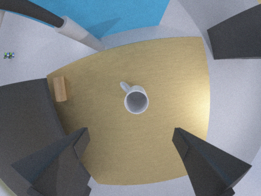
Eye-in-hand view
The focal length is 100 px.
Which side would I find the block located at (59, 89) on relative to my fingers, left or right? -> The answer is left.
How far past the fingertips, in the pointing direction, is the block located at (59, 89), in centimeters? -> Close to 28 cm.
